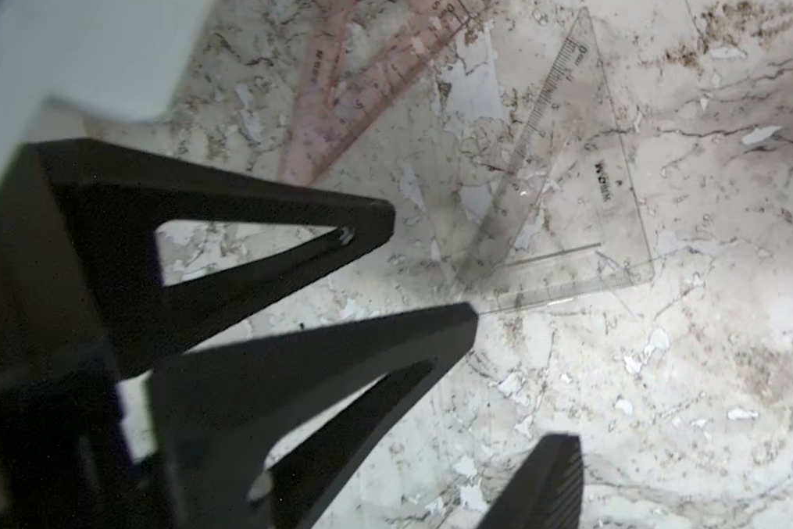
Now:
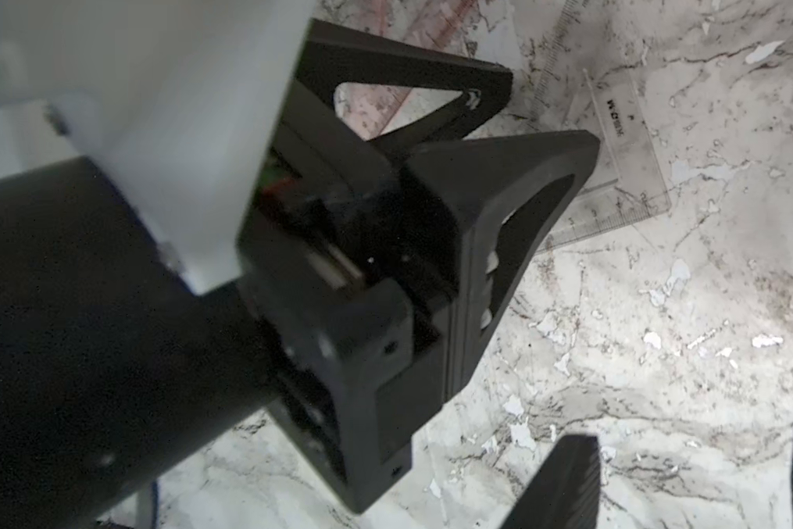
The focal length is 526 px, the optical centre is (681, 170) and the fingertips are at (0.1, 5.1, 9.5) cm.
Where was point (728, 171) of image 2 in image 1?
[716, 247]
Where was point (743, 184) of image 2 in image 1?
[730, 260]
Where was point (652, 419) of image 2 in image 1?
[618, 485]
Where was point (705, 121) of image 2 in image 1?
[696, 195]
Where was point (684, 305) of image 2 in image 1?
[661, 375]
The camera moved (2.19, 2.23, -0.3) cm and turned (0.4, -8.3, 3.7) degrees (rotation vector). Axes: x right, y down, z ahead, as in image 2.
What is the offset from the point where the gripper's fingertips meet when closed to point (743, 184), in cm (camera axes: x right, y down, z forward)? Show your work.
In image 1: (730, 260)
Lens distortion: small
With the camera's turn undone = (730, 260) rotated by (-0.4, 8.3, -3.7) degrees = (815, 260)
Shift in y = 260 - 184 = 76 px
Pixels from centre = 260 - 170 = 90 px
Depth = (focal length * move down - pixels from centre * move ahead) / shift = (526 * 2.23 - 90 * (-0.3)) / 76 = (1172.98 - (-27)) / 76 = 1199.98 / 76 = 15.8 cm
Right of the camera = (x - centre x) * depth / focal length = (743 - 681) * 15.8 / 526 = 1.9 cm
Down from the camera = (y - centre y) * depth / focal length = (184 - 170) * 15.8 / 526 = 0.4 cm
Offset = (right, down, depth) - fingertips = (1.9, 0.4, 15.8) - (0.1, 5.1, 9.5) = (1.8, -4.7, 6.3) cm
If I closed now, would that point be between the fingertips? no
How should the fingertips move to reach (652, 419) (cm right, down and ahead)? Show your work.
In image 1: (618, 485)
Lens distortion: small
With the camera's turn undone = (618, 485) rotated by (-0.4, 8.3, -3.7) degrees = (715, 490)
Shift in y = 490 - 419 = 71 px
Pixels from centre = 490 - 170 = 320 px
Depth = (focal length * move down - pixels from centre * move ahead) / shift = (526 * 2.23 - 320 * (-0.3)) / 71 = (1172.98 - (-96)) / 71 = 1268.98 / 71 = 17.9 cm
Right of the camera: about -1.0 cm
Down from the camera: about 7.9 cm
Offset = (right, down, depth) - fingertips = (-1.0, 7.9, 17.9) - (0.1, 5.1, 9.5) = (-1.1, 2.8, 8.4) cm
If I closed now, would that point be between the fingertips? no
